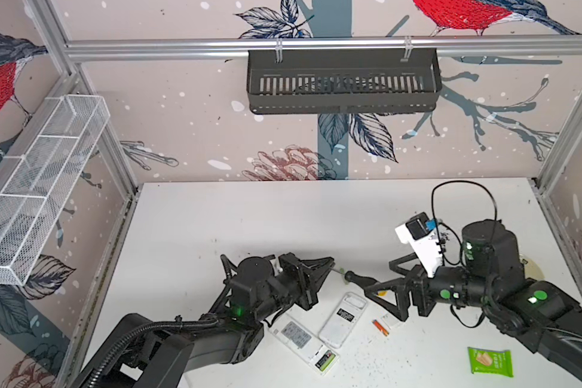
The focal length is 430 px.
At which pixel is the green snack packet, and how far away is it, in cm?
(482, 361), 89.0 cm
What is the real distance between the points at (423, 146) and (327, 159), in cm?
26.6
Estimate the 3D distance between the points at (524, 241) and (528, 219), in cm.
9.2
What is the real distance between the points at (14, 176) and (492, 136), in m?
1.083
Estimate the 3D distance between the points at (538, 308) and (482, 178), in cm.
77.8
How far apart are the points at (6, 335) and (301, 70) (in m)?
0.774
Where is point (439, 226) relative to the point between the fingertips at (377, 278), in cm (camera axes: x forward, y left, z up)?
-9.5, -7.7, 8.8
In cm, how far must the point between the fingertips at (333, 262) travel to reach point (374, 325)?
19.6
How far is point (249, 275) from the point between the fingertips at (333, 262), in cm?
21.3
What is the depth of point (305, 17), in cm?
92.8
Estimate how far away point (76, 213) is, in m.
1.014
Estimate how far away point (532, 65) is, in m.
0.999
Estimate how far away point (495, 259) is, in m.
0.567
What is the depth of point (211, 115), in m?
1.089
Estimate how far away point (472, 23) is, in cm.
93.8
